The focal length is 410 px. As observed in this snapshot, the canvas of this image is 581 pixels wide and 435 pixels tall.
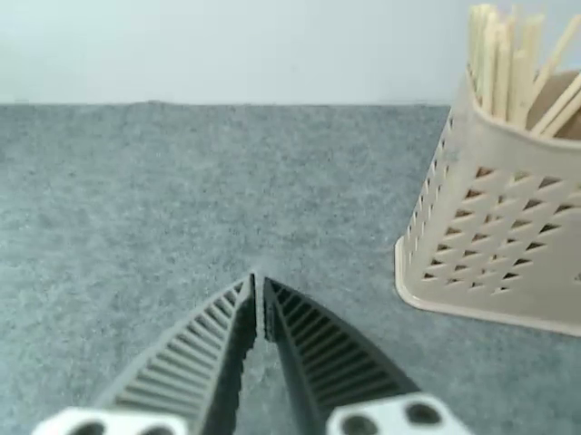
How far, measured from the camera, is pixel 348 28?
1.454ft

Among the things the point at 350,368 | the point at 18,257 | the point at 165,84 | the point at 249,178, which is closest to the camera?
the point at 350,368

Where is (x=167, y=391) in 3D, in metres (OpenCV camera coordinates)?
(-0.025, 0.035, 0.083)

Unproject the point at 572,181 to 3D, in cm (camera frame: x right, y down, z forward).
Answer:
(14.2, -1.8, 20.6)

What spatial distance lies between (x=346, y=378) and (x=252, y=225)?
10.67 inches

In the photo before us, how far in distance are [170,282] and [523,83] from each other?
0.26 metres

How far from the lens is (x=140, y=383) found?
0.281ft

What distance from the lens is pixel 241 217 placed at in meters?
0.36

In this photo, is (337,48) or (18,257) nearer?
(18,257)

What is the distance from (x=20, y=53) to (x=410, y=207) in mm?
429

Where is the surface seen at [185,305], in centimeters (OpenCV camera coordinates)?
(-7.3, 6.2, 29.2)

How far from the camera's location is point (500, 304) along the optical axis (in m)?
0.29

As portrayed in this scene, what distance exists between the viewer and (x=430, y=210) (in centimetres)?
26.6

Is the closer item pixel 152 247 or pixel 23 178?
pixel 152 247

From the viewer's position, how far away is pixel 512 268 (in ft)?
0.85

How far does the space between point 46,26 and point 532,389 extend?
52.4 cm

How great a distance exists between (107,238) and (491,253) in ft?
0.93

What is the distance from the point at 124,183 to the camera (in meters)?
0.38

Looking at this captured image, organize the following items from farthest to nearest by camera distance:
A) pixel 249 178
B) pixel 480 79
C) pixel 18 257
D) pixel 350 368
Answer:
pixel 249 178 → pixel 18 257 → pixel 480 79 → pixel 350 368

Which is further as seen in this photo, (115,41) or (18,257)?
(115,41)

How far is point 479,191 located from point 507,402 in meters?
0.14

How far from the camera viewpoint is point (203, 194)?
1.238 feet

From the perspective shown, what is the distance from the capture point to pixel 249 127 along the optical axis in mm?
459
